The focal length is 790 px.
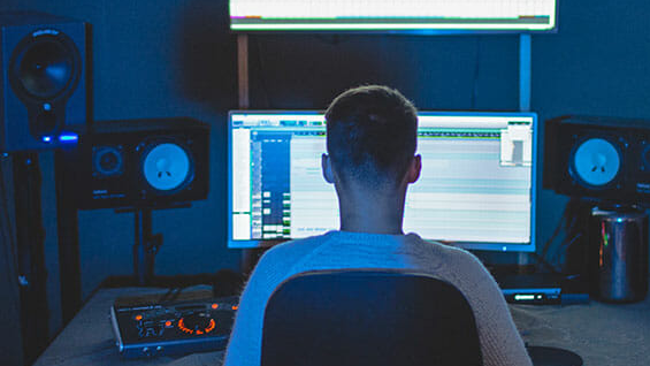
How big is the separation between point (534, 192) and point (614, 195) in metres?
0.23

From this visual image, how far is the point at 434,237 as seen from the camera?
245 cm

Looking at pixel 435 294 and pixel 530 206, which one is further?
pixel 530 206

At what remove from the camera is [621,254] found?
2213 mm

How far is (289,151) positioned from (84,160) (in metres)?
0.59

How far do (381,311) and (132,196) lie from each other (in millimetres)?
1339

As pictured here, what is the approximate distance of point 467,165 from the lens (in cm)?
238

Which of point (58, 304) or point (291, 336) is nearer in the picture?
point (291, 336)

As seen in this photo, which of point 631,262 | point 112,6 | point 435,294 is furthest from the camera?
point 112,6

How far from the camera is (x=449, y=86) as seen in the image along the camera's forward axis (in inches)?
105

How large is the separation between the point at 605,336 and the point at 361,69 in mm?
1192

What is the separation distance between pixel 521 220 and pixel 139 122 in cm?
120

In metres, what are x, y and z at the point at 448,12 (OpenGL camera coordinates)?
(0.38, 0.53, -2.42)

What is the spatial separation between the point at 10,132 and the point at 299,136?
806mm

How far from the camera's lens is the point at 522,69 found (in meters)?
2.62

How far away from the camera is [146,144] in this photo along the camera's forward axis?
2.33m

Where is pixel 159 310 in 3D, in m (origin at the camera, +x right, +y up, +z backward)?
(-0.42, -0.32, -2.07)

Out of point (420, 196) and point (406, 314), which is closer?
point (406, 314)

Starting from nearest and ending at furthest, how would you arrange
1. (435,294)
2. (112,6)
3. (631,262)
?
(435,294), (631,262), (112,6)

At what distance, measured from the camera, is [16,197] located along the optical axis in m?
2.42

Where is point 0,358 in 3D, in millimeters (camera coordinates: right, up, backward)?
(-1145, -618, -2931)

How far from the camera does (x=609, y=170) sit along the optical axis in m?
2.27

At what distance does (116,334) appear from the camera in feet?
6.51
